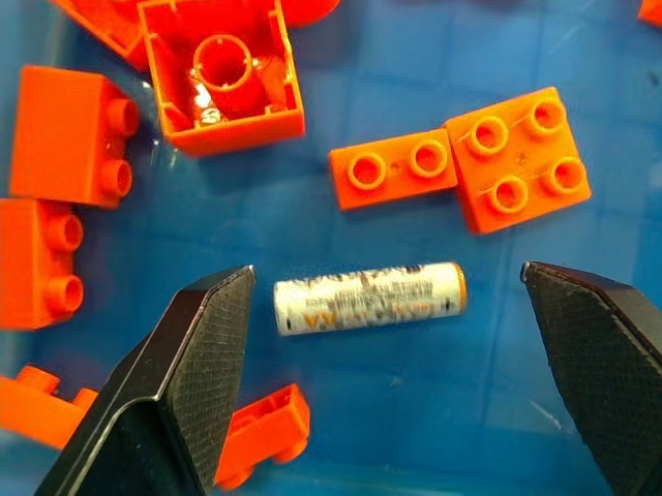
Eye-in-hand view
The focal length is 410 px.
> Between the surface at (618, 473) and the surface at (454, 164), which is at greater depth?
the surface at (454, 164)
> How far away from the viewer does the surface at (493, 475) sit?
11 cm
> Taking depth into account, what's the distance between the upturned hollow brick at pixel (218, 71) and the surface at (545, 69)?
9 cm
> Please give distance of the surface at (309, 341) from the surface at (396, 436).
4 cm
